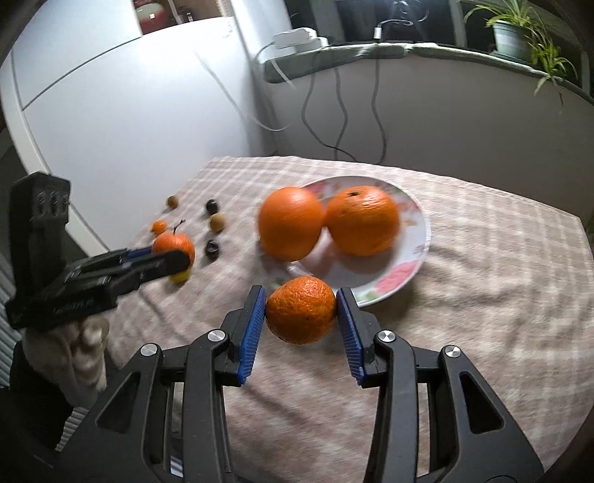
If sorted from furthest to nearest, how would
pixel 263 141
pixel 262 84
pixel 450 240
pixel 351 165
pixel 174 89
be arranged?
pixel 263 141 → pixel 262 84 → pixel 174 89 → pixel 351 165 → pixel 450 240

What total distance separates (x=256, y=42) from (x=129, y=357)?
2.788 feet

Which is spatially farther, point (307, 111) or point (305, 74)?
point (307, 111)

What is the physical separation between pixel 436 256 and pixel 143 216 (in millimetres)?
549

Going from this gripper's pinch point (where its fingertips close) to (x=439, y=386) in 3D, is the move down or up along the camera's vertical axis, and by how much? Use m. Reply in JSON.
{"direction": "down", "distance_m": 0.017}

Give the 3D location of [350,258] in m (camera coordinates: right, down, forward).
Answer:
(0.053, 0.024, 0.229)

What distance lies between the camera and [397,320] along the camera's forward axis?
0.175 meters

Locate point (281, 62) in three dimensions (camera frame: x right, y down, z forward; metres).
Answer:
(-0.047, -0.491, 0.519)

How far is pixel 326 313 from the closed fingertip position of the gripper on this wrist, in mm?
25

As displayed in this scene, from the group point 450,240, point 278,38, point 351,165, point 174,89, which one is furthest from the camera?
point 278,38

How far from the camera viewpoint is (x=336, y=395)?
0.468ft

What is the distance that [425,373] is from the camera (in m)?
0.061

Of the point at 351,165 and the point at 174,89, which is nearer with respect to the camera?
the point at 351,165

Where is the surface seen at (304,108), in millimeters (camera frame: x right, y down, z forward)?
(19, -364, 592)

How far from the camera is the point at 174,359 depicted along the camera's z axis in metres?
0.066

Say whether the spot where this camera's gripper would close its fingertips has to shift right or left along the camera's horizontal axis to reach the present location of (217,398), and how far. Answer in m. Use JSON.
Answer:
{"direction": "left", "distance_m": 0.024}

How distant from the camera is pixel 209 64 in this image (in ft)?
1.494

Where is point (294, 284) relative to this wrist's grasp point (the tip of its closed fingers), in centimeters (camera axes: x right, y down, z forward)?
(-0.3, -1.1, -1.2)

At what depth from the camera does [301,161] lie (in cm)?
40.7

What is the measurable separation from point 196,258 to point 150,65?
0.458 m

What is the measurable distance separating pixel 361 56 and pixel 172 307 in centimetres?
62.1

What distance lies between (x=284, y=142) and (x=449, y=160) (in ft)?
1.722

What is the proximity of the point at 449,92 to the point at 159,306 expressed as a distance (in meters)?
0.691

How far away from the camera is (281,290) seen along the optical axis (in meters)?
0.116

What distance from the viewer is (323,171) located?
0.366m

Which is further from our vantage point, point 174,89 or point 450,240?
point 174,89

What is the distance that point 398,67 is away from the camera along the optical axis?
1.287 ft
